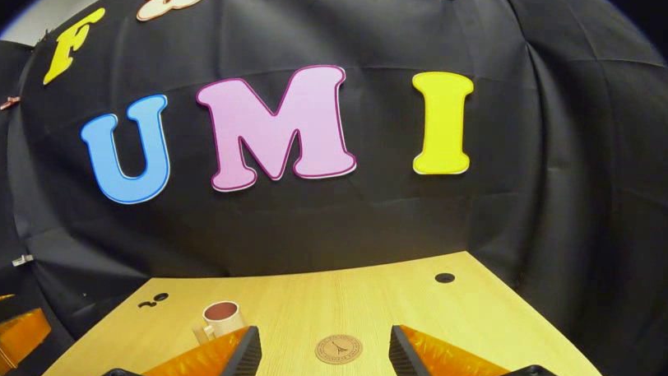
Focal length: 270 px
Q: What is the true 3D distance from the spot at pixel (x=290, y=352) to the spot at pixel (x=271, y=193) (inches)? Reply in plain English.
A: 16.3 in
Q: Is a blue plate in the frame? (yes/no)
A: no
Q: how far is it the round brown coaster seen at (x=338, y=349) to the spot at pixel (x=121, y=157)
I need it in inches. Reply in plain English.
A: About 29.8 in apart.
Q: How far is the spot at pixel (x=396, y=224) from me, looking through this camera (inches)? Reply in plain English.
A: Approximately 27.4 in.
